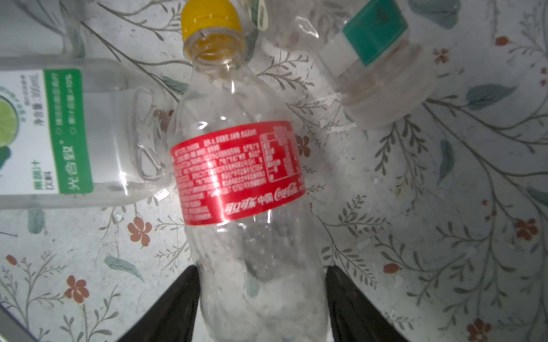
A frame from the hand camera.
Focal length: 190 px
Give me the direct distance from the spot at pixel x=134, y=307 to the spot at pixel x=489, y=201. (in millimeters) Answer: approximately 256 mm
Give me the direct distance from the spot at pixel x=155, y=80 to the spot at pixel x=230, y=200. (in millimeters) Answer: approximately 97 mm
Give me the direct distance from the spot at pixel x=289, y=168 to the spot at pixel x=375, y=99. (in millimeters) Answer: approximately 51 mm
